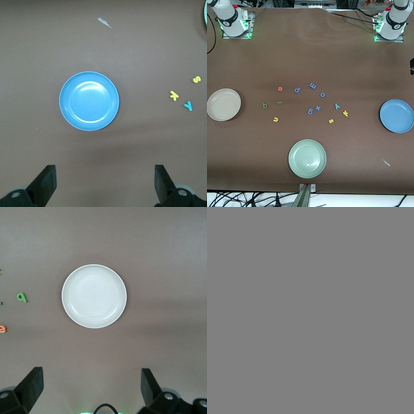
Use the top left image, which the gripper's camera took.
Operator: Not the length, the width: how wide is the empty blue plate seen at [89, 101] in cm? Digits only.
Robot: 20
Operator: Please tell me the depth of the empty blue plate seen at [89, 101] as seen from the camera. In cm, please. Digits only.
Robot: 57
